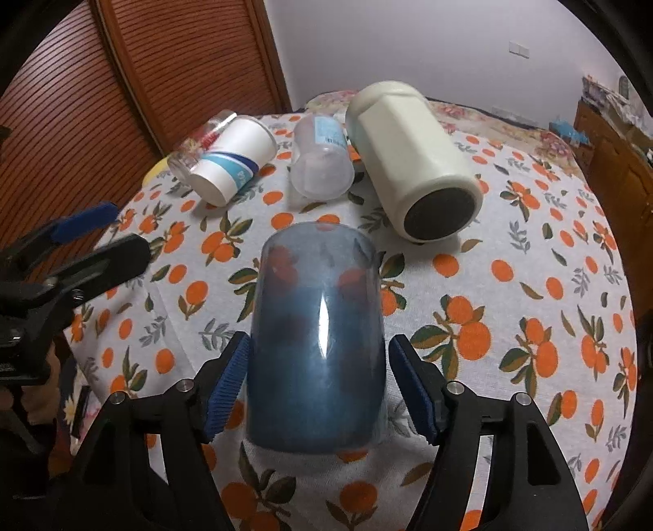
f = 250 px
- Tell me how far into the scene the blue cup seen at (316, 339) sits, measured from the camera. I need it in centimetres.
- That's 8.8 centimetres.
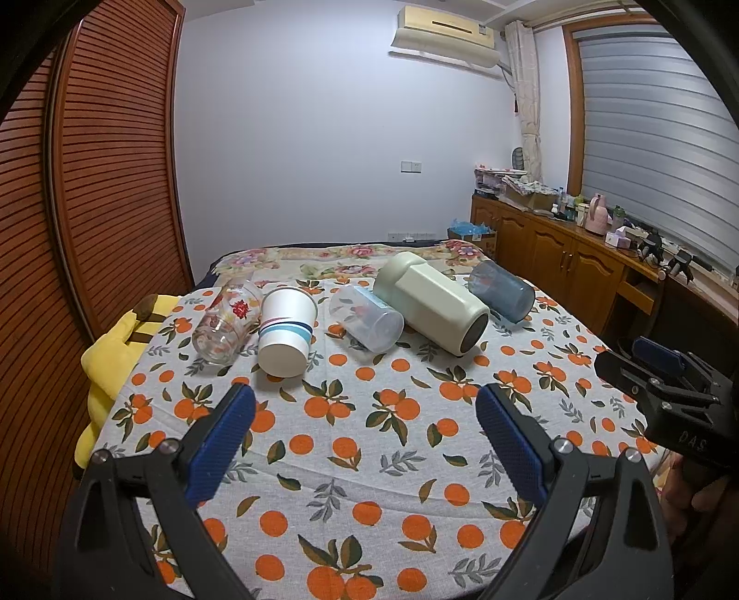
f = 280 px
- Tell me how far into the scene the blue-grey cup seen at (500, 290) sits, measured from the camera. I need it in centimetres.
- That's 39.2 centimetres.
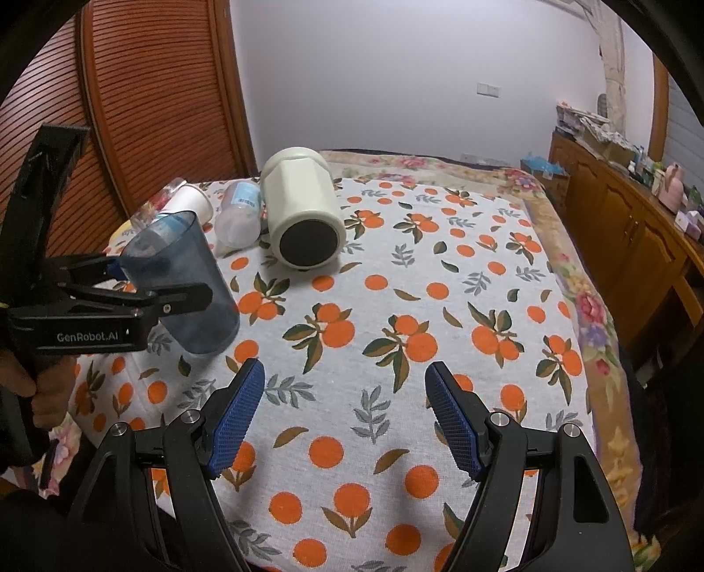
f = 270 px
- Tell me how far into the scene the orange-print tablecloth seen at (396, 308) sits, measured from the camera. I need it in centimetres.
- That's 22.3 centimetres.
